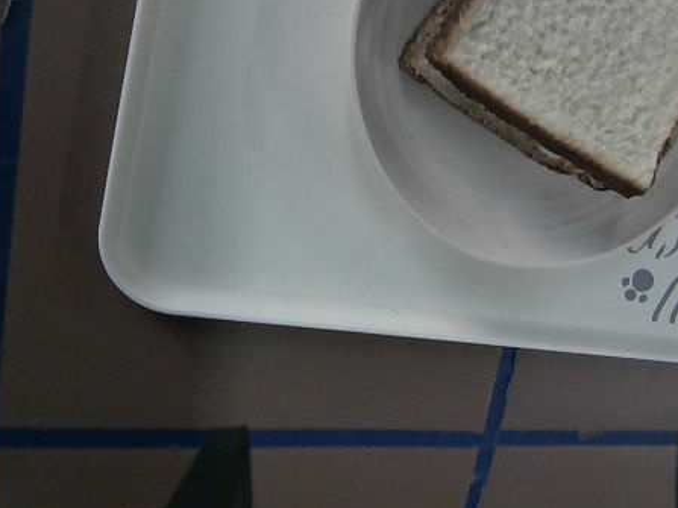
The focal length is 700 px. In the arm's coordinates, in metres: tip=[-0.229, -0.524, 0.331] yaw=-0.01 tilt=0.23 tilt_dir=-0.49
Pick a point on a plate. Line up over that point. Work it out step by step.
Plate: at (398, 114)
Where the gripper would land: (357, 236)
Error right in the image ≈ 0.019 m
Error up in the image ≈ 0.057 m
Image right, in the arm's axes = (cos(yaw), sin(yaw)) = (cos(-0.01), sin(-0.01)) = (1.000, -0.010)
Image up, in the arm's axes = (-sin(yaw), cos(yaw)) = (0.010, 1.000)
Move = error right · image right + error up · image up = 0.019 · (1.000, -0.010) + 0.057 · (0.010, 1.000) = (0.020, 0.057) m
Target = tip + move = (-0.229, -0.524) + (0.020, 0.057) = (-0.209, -0.467) m
Length of the move = √(0.020² + 0.057²) = 0.060 m
Lined up to begin with (within 0.02 m)? 0.060 ≥ 0.02, so no
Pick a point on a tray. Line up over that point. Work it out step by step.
Tray: at (217, 203)
Where the gripper would land: (357, 236)
Error right in the image ≈ -0.061 m
Error up in the image ≈ 0.021 m
Image right, in the arm's axes = (cos(yaw), sin(yaw)) = (cos(-0.01), sin(-0.01)) = (1.000, -0.010)
Image up, in the arm's axes = (-sin(yaw), cos(yaw)) = (0.010, 1.000)
Move = error right · image right + error up · image up = -0.061 · (1.000, -0.010) + 0.021 · (0.010, 1.000) = (-0.061, 0.022) m
Target = tip + move = (-0.229, -0.524) + (-0.061, 0.022) = (-0.290, -0.502) m
Length of the move = √((-0.061)² + 0.022²) = 0.065 m
Lined up to begin with (within 0.02 m)? 0.065 ≥ 0.02, so no
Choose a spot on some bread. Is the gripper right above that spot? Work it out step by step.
Bread: at (596, 6)
Where the gripper would land: (357, 236)
Error right in the image ≈ 0.096 m
Error up in the image ≈ 0.101 m
Image right, in the arm's axes = (cos(yaw), sin(yaw)) = (cos(-0.01), sin(-0.01)) = (1.000, -0.010)
Image up, in the arm's axes = (-sin(yaw), cos(yaw)) = (0.010, 1.000)
Move = error right · image right + error up · image up = 0.096 · (1.000, -0.010) + 0.101 · (0.010, 1.000) = (0.097, 0.100) m
Target = tip + move = (-0.229, -0.524) + (0.097, 0.100) = (-0.132, -0.424) m
Length of the move = √(0.097² + 0.100²) = 0.139 m
Lined up (within 0.02 m)? 0.139 ≥ 0.02, so no
